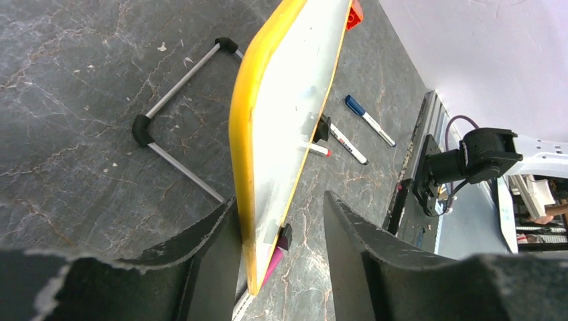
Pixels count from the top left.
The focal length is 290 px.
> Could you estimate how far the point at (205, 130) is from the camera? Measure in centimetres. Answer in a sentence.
From the viewpoint of this photo, the point at (205, 130) is 27.1 cm away.
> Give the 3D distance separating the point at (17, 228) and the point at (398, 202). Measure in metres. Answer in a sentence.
The direct distance between the point at (17, 228) and the point at (398, 202) works out to 0.481 m.
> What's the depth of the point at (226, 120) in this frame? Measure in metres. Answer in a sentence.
The point at (226, 120) appears at a camera distance of 0.291 m.
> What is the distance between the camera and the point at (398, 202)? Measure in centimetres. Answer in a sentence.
The distance between the lens and the point at (398, 202) is 49.9 cm.
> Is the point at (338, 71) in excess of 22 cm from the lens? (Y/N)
Y
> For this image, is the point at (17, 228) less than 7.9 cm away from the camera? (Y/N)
N
